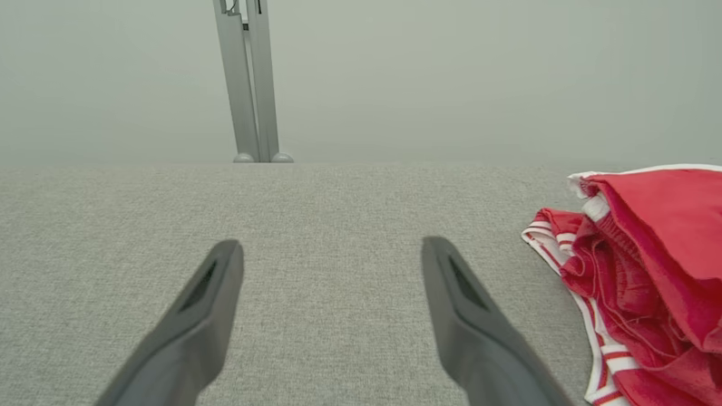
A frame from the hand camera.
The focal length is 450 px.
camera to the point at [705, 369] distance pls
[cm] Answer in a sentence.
Seen from the camera, the point at [705, 369] lies at a depth of 22.1 cm.

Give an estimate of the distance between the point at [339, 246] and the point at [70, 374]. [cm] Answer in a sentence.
The segment joining the point at [339, 246] and the point at [70, 374] has a length of 19.2 cm.

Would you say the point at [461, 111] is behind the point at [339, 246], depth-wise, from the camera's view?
Yes.

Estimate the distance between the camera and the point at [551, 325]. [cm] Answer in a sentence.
The z-distance from the camera to the point at [551, 325] is 28.6 cm.

